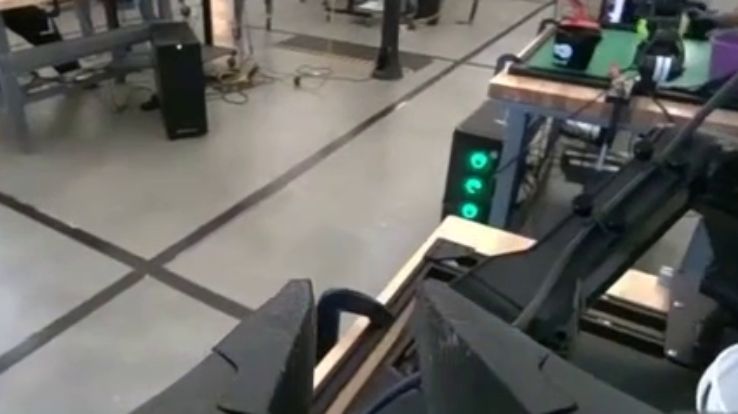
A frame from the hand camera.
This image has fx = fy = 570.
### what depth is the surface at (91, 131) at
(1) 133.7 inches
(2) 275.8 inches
(1) 133.7 inches

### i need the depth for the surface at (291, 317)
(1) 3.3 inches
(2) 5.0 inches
(1) 3.3 inches

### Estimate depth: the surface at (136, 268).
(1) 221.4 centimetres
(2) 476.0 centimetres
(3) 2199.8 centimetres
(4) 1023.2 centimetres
(1) 221.4 centimetres

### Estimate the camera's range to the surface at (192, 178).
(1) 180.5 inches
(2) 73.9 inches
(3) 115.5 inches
(3) 115.5 inches

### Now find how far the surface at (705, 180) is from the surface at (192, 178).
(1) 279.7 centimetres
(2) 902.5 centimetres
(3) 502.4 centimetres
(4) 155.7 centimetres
(1) 279.7 centimetres

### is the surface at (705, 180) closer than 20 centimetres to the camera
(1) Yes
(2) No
(2) No

